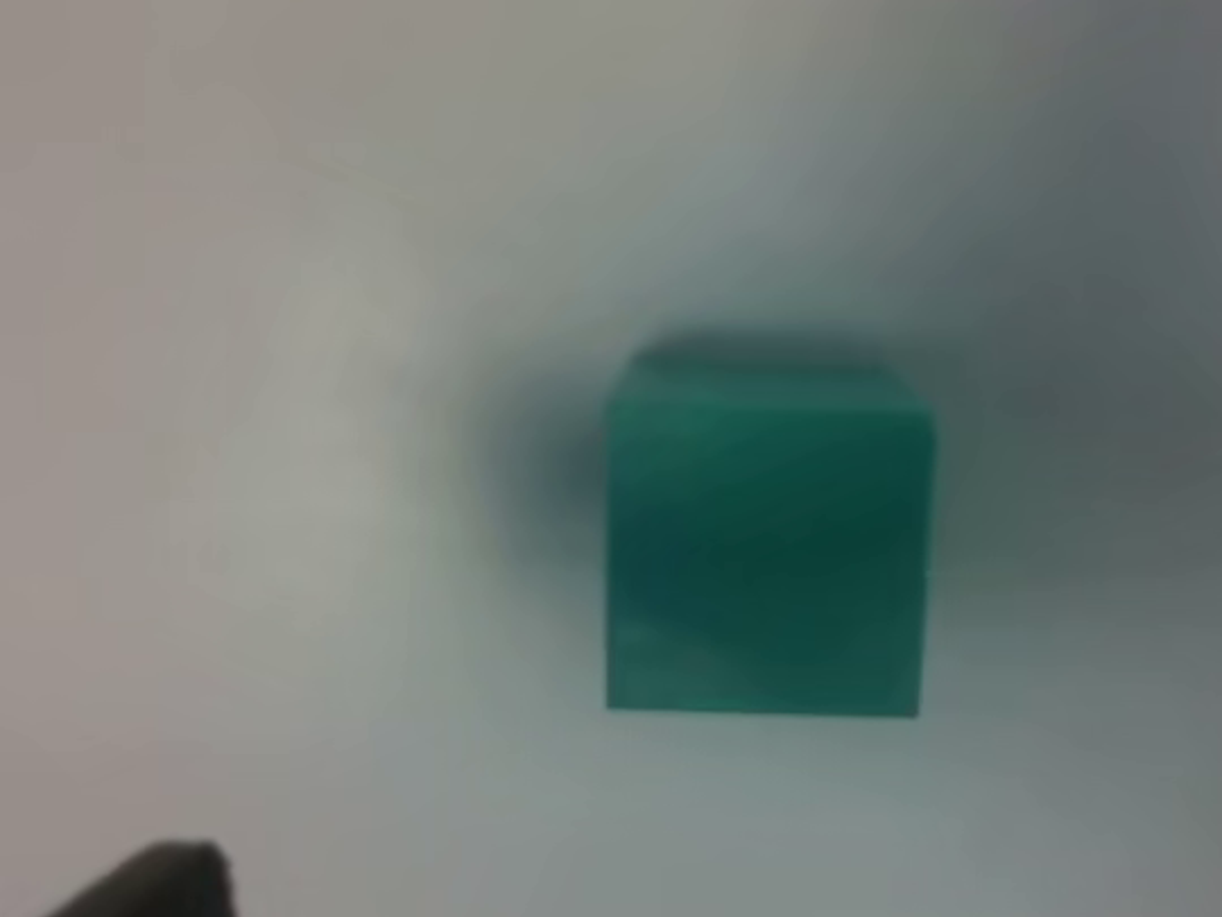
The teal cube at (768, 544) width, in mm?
42 mm
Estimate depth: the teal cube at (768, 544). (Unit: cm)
17.4 cm
